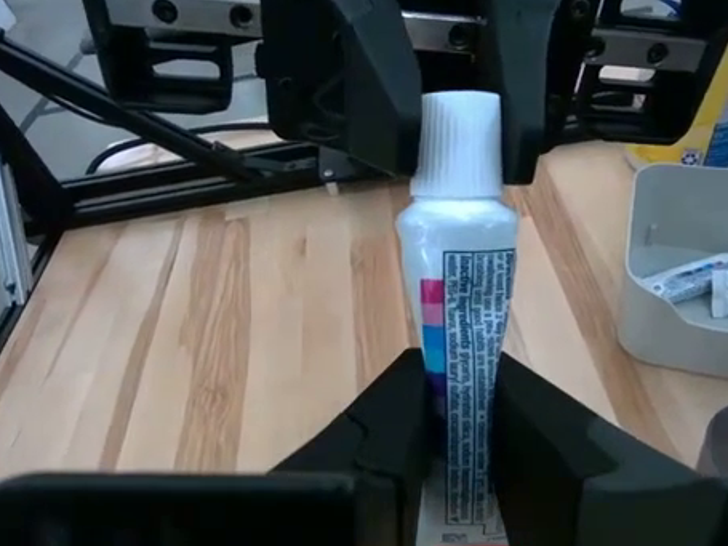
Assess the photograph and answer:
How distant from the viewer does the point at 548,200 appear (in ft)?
1.652

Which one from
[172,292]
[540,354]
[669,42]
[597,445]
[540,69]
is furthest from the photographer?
[172,292]

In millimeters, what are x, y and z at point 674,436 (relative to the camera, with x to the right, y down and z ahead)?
(203, 107, 320)

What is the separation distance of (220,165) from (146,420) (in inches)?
10.90

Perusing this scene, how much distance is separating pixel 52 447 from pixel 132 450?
0.066 meters

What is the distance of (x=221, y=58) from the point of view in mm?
161

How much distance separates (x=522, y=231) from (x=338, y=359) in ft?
0.691

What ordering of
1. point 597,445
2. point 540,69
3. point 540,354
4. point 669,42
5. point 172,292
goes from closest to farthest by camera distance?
point 597,445 < point 540,69 < point 669,42 < point 540,354 < point 172,292

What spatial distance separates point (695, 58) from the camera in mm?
148

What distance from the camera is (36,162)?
1.797 feet

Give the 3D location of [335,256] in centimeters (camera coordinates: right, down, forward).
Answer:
(-2.6, -1.5, 50.3)

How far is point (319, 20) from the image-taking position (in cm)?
13.2

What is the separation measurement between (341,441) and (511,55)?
7.2cm

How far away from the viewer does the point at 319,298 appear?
469 millimetres

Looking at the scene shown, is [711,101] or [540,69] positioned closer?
[540,69]

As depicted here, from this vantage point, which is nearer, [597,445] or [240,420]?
[597,445]

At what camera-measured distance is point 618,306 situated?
40.0 centimetres

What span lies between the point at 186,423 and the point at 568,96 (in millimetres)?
359

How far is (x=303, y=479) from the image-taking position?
36 millimetres

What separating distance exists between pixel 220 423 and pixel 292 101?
0.311m

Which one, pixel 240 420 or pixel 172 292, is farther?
pixel 172 292

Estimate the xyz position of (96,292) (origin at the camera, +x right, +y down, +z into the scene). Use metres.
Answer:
(-0.260, 0.019, 0.527)

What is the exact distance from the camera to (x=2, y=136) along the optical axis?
520 mm
